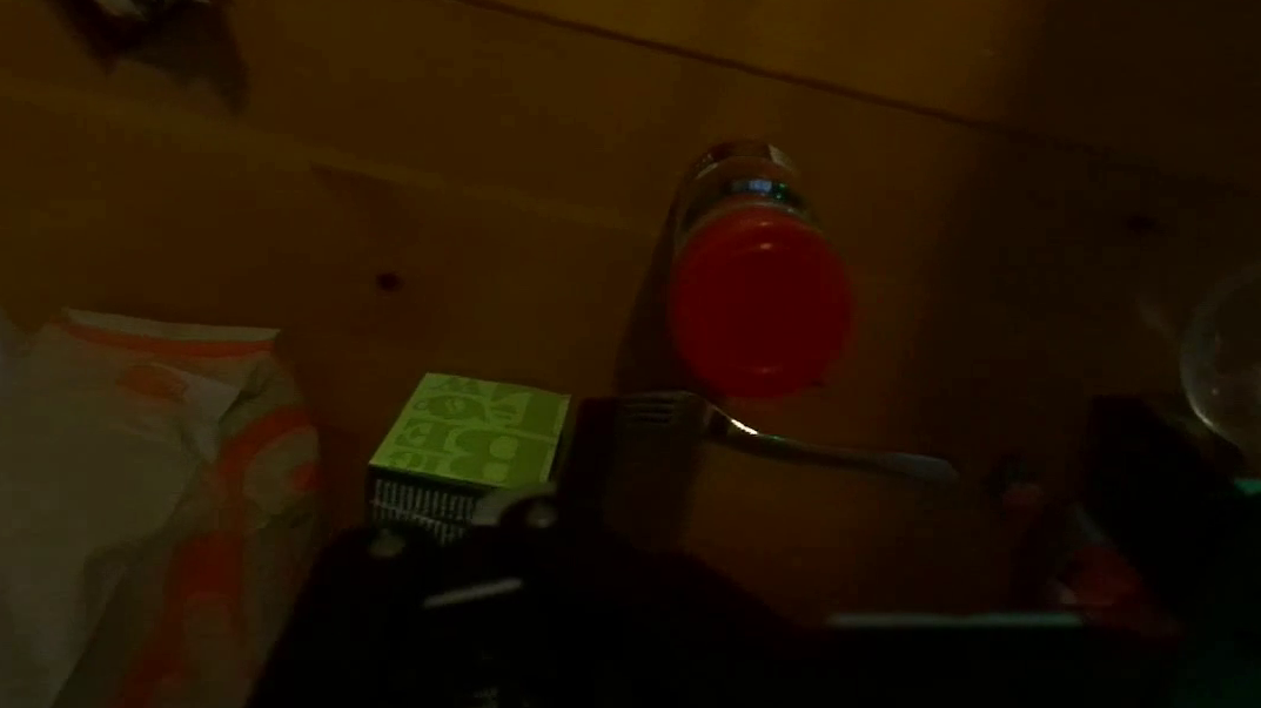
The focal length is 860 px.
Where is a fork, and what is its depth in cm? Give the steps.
Position in the image: (655, 410)
Endpoints: (617, 400), (957, 477)
Size in pixels = √((957 − 617)² + (477 − 400)²) = 349 px
True size ≈ 16.9 cm
Distance = focal length × true size / size in pixels = 860 × 16.9 / 349 = 41.6 cm
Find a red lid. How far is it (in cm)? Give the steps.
Position in the image: (759, 290)
Endpoints: (760, 207), (760, 396)
Size in pixels = 396 − 207 = 189 px
True size ≈ 5.3 cm
Distance = focal length × true size / size in pixels = 860 × 5.3 / 189 = 24.1 cm
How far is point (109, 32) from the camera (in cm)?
33.9
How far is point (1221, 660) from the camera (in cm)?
8.0
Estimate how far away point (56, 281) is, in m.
0.388
